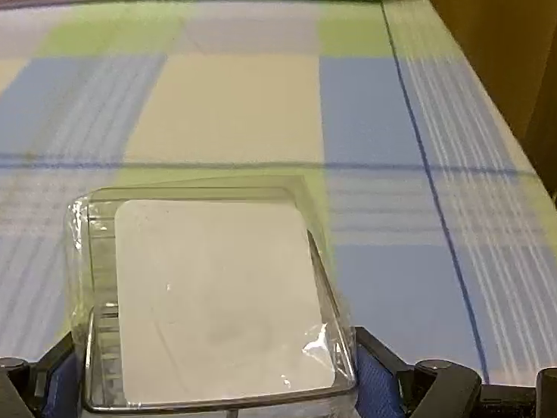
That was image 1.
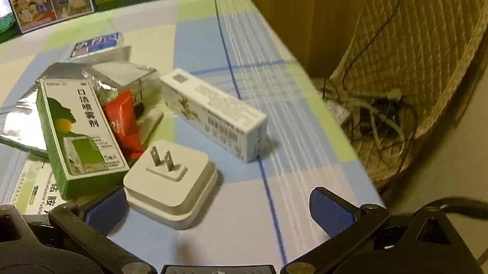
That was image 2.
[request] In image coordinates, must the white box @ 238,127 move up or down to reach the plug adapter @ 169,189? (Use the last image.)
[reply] down
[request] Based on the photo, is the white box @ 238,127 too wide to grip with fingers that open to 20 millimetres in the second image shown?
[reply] yes
